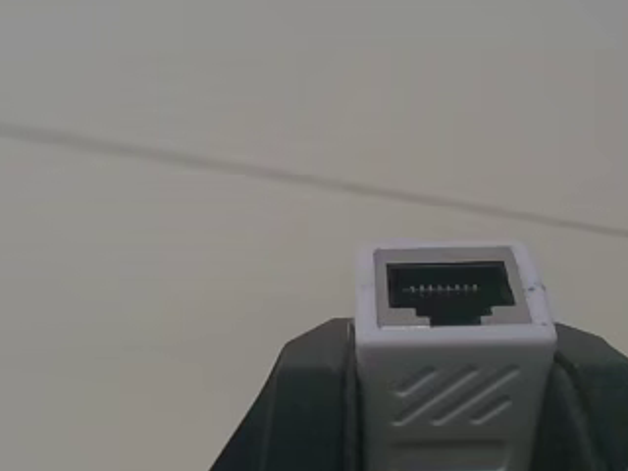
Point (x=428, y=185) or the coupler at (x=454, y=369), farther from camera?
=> Point (x=428, y=185)
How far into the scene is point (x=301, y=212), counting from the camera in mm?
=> 193 millimeters
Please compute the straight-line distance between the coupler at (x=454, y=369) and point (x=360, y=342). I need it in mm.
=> 10 millimeters
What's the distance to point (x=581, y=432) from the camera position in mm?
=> 67 millimeters
